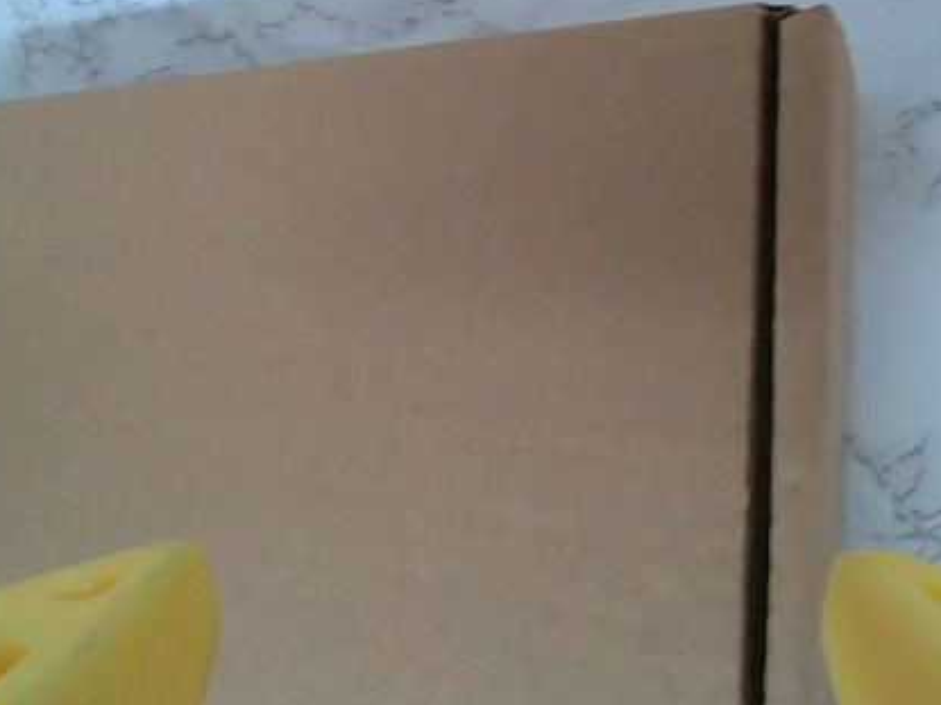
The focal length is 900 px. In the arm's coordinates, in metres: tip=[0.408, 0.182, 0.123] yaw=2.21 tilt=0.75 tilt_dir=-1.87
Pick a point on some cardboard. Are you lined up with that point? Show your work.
Cardboard: at (456, 334)
Where the gripper would land if it went straight down: (689, 520)
Gap right in the image ≈ -0.042 m
Gap up in the image ≈ 0.030 m
Image right, in the arm's axes = (cos(yaw), sin(yaw)) = (cos(2.21), sin(2.21)) = (-0.597, 0.803)
Image up, in the arm's axes = (-sin(yaw), cos(yaw)) = (-0.803, -0.597)
Move = gap right × image right + gap up × image up = -0.042 × (-0.597, 0.803) + 0.030 × (-0.803, -0.597) = (0.001, -0.052) m
New position = tip + move = (0.408, 0.182) + (0.001, -0.052) = (0.409, 0.130) m
Distance to move = √(0.001² + (-0.052)²) = 0.052 m
Lined up (within 0.02 m)? 0.052 ≥ 0.02, so no
